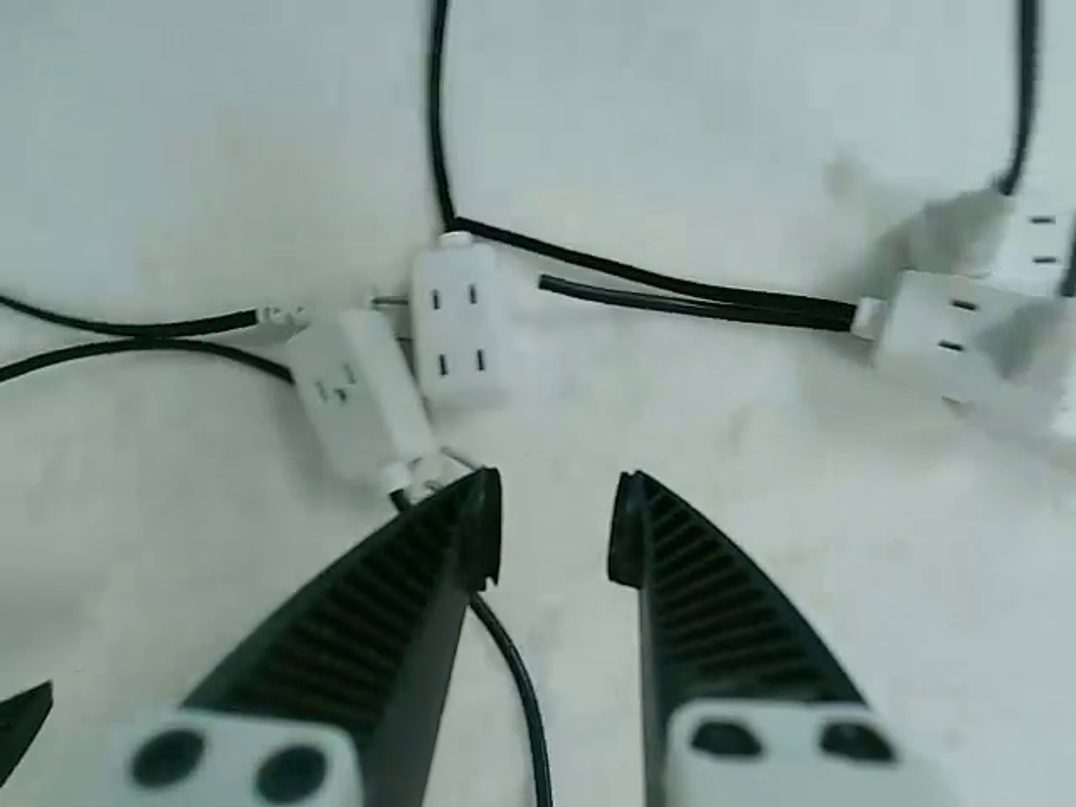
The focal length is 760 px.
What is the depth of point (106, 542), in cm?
25.2
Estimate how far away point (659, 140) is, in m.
0.255
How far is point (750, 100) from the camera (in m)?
0.254
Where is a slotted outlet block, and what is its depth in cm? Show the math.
Location: (463, 321)
Endpoints: (415, 324), (508, 316)
Span in pixels = √((508 - 415)² + (324 - 316)²) = 93 px
Real span ≈ 2.9 cm
Depth = focal length × real span / span in pixels = 760 × 2.9 / 93 = 23.7 cm
